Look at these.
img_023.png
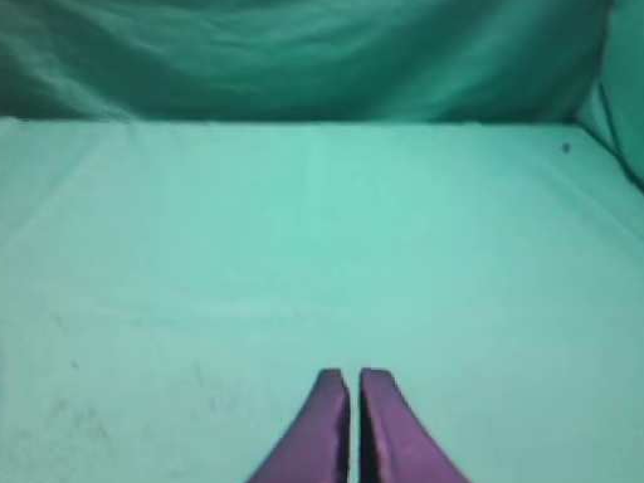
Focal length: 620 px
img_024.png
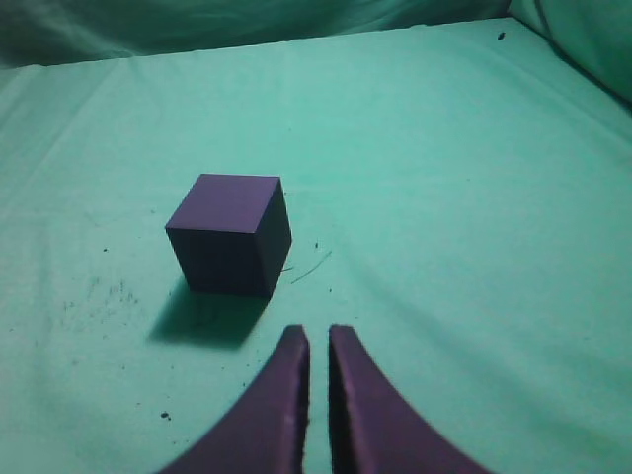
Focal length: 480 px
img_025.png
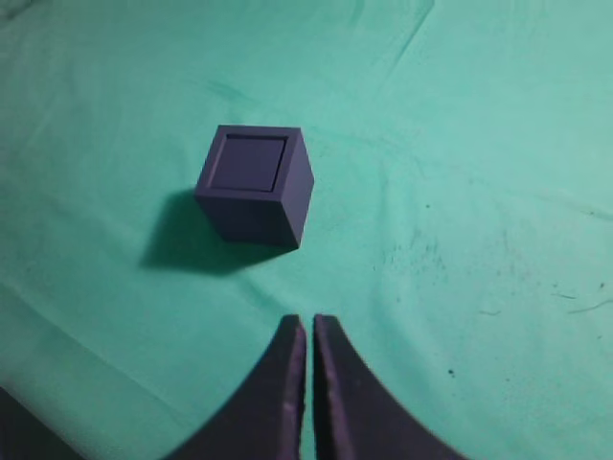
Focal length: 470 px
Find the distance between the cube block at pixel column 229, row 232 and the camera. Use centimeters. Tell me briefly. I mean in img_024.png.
About 27.7 cm from the camera.
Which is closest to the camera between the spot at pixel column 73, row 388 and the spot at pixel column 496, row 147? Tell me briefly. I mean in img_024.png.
The spot at pixel column 73, row 388 is the nearer one.
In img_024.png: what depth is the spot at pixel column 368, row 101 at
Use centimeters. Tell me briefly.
50.1 cm or so.
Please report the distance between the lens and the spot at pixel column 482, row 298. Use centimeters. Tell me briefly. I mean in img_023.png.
42.6 cm.
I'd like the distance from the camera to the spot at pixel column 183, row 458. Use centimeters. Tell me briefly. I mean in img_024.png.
Estimated at 6.5 cm.
